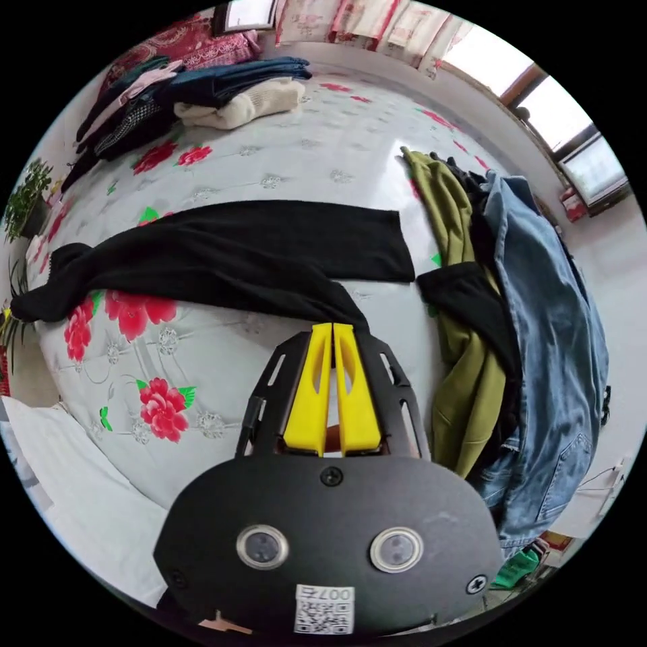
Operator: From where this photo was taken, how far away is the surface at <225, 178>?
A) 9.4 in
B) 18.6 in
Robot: A
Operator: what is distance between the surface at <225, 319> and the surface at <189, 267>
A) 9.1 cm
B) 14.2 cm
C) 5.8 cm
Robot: A
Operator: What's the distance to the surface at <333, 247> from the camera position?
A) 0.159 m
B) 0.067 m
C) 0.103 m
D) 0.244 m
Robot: D
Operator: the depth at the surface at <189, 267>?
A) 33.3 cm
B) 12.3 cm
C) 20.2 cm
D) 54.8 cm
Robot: C
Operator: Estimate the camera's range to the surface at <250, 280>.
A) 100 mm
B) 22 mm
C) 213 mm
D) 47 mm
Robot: C
